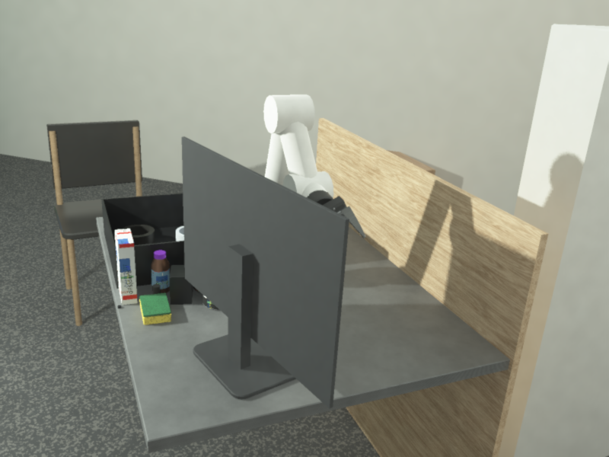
Distance to the box at 125,266 exceeds distance to the surface at 340,405 by how much? Measure in feet. Leave out the unit. 0.8
hey which is further back, the monitor at 264,276 or the bottle at 161,271 bottle
Distance of the surface at 142,313 from the lens? Measure in feet. Leave out the unit. 4.7
Between the surface at 365,247 and the surface at 131,272, what's closest to the camera? surface at 131,272
I wonder if the surface at 296,330 is further away from the camera than the surface at 587,238. Answer yes or no. No
Is the surface at 301,359 at less than 7.6ft from the camera? Answer yes or no. Yes
